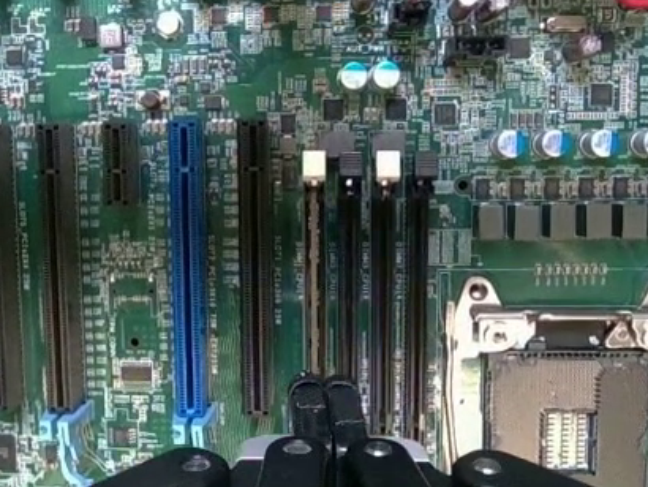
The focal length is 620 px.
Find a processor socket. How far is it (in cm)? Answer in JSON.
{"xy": [568, 411], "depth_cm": 19.1}
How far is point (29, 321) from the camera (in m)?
0.199
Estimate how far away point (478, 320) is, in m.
0.187
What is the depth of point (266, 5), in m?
0.189
